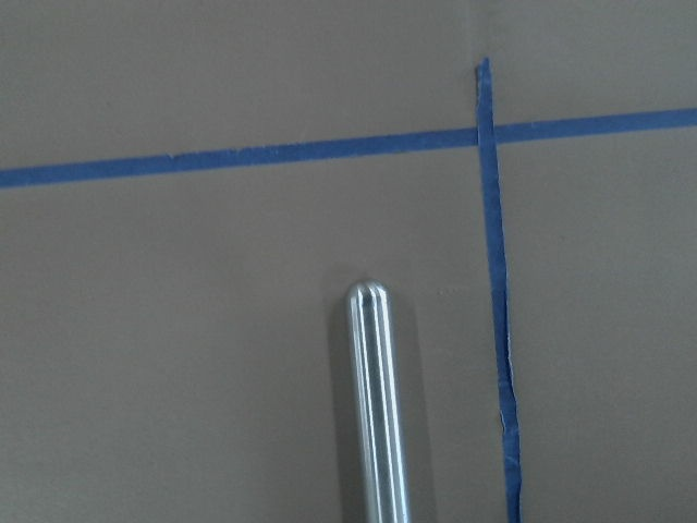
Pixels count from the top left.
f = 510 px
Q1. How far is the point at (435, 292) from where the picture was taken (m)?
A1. roughly 0.274 metres

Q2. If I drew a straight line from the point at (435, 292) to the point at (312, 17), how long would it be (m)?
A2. roughly 0.158 metres

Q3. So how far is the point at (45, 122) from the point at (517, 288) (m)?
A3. roughly 0.263 metres

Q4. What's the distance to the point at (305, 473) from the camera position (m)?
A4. roughly 0.276 metres

